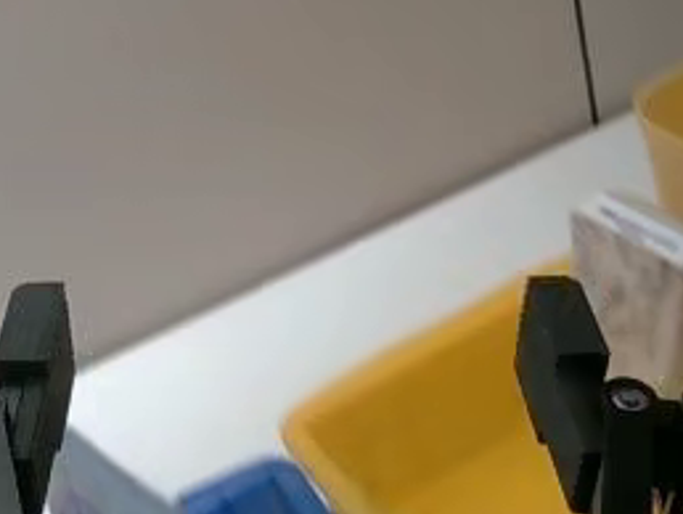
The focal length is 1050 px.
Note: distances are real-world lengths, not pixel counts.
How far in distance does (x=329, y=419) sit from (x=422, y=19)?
0.950 ft

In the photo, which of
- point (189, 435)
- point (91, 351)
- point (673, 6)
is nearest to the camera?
point (189, 435)

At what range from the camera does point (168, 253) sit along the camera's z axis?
0.600 m

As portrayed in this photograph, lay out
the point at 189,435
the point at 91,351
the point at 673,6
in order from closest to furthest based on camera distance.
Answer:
the point at 189,435 < the point at 91,351 < the point at 673,6

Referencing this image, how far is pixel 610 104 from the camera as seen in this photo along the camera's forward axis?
729 mm

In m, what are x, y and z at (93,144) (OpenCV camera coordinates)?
(-0.133, -0.060, 0.546)

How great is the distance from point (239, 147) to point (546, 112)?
0.226m

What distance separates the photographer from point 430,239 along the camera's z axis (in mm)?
642

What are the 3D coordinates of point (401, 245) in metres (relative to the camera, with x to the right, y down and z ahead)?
(0.035, -0.008, 0.639)

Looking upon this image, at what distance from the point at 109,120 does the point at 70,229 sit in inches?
2.54

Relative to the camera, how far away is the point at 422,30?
62.4cm

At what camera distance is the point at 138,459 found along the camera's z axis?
51.3 centimetres

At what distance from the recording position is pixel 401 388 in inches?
17.33

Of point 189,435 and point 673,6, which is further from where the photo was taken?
point 673,6

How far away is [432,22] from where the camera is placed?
2.050 ft

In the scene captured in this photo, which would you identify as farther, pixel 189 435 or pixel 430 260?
pixel 430 260

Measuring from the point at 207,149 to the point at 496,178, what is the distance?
207 millimetres

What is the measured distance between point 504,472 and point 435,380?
58 millimetres

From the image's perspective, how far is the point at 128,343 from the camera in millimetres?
612

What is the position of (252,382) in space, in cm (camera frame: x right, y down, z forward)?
(-4.7, 6.5, 55.0)

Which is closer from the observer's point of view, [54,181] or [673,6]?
[54,181]

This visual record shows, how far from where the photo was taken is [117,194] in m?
0.567

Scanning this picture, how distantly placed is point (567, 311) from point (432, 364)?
0.272m
